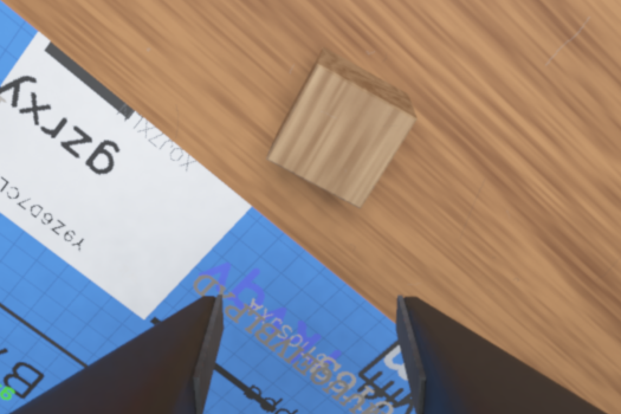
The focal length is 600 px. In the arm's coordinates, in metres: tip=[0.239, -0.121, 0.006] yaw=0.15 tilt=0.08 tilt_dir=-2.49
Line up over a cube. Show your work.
Cube: pixel (342, 128)
Where the gripper would land: (331, 144)
Error right in the image ≈ 0.004 m
Error up in the image ≈ 0.006 m
Image right, in the arm's axes = (cos(yaw), sin(yaw)) = (cos(0.15), sin(0.15)) = (0.989, 0.149)
Image up, in the arm's axes = (-sin(yaw), cos(yaw)) = (-0.149, 0.989)
Move = error right · image right + error up · image up = 0.004 · (0.989, 0.149) + 0.006 · (-0.149, 0.989) = (0.003, 0.007) m
Target = tip + move = (0.239, -0.121) + (0.003, 0.007) = (0.242, -0.114) m
Distance to move = √(0.003² + 0.007²) = 0.008 m
Lined up to begin with (within 0.02 m)? 0.008 < 0.02, so yes
